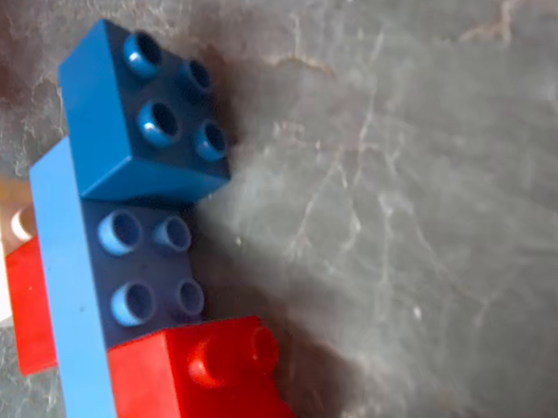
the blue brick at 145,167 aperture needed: 0.04 m
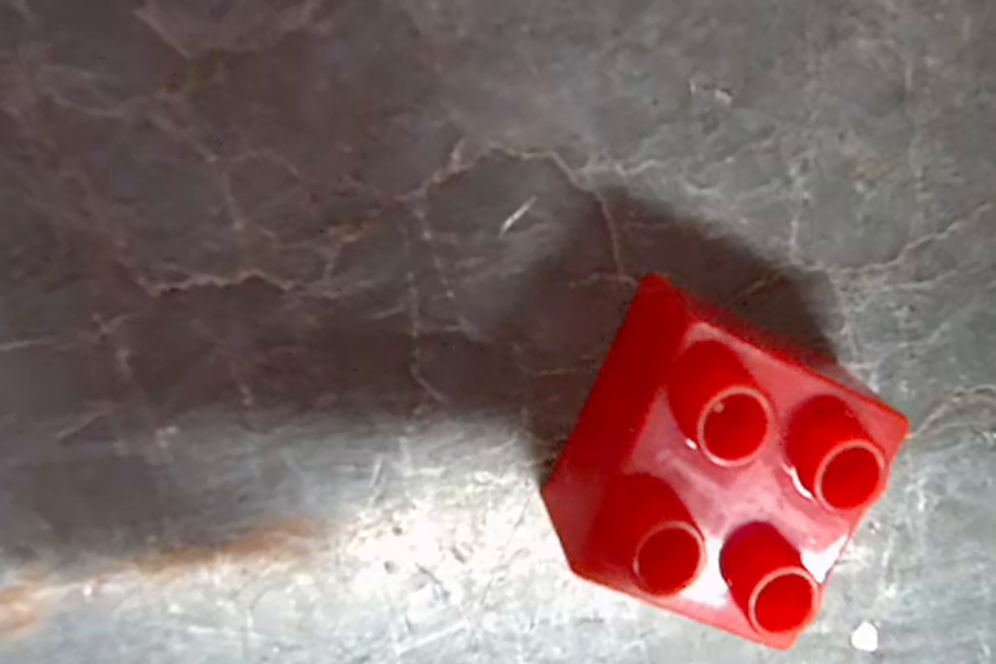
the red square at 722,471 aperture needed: 0.03 m
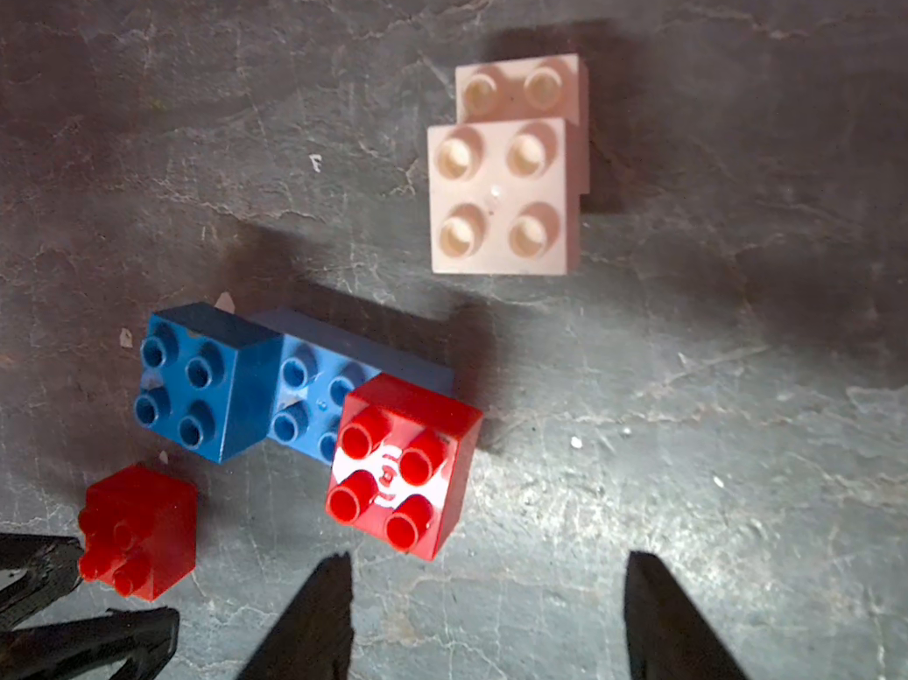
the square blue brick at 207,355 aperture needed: 0.04 m
